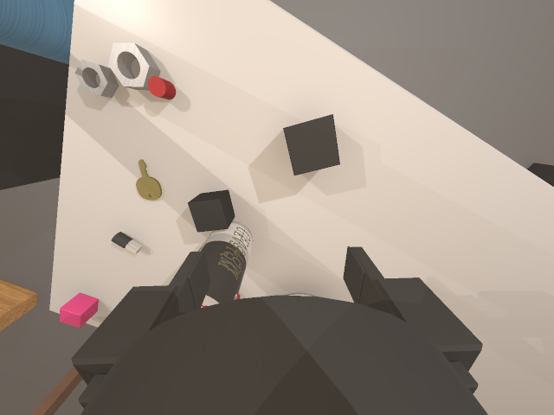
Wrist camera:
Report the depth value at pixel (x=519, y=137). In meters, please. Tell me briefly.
Measured from the camera, pixel (x=519, y=137) is 0.940 m away.

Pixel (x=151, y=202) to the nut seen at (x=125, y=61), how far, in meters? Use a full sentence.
Going straight from pixel (x=151, y=202) to the nut seen at (x=125, y=61) covers 0.142 m.

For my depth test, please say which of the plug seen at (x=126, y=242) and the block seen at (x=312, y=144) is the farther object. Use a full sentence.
Seen from the camera, of the plug seen at (x=126, y=242) and the block seen at (x=312, y=144) the further one is the plug.

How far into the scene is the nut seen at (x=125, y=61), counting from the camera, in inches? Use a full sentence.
From where the picture was taken, the nut seen at (x=125, y=61) is about 7.0 in away.

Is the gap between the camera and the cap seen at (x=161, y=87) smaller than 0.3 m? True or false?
true

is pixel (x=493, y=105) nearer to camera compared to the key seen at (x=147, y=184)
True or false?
false

